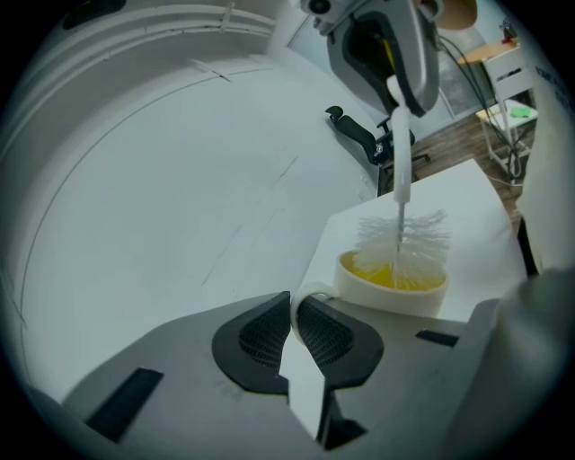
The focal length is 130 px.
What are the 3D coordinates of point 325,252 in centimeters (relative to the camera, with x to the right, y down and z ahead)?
(14.1, 9.8, 52.7)

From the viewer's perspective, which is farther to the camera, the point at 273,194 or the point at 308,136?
the point at 308,136

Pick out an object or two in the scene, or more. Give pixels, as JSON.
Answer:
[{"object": "brush", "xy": [401, 241]}]

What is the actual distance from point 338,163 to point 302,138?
426 mm

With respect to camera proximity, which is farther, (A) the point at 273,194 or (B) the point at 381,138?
(B) the point at 381,138

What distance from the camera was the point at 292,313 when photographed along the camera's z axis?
0.314 ft

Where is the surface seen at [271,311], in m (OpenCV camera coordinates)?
(-0.012, 0.055, 0.080)

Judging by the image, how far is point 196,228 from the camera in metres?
0.543

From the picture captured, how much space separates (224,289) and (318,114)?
6.135 feet

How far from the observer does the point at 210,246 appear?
56.0 cm

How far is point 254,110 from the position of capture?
0.850 meters

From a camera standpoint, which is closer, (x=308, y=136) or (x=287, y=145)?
(x=287, y=145)

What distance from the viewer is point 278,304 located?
8.7 cm

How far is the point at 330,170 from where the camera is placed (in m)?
1.111

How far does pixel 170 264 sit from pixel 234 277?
294mm

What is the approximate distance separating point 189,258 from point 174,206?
0.249 metres

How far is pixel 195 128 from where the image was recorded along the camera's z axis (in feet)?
1.984

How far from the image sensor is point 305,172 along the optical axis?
0.955 meters
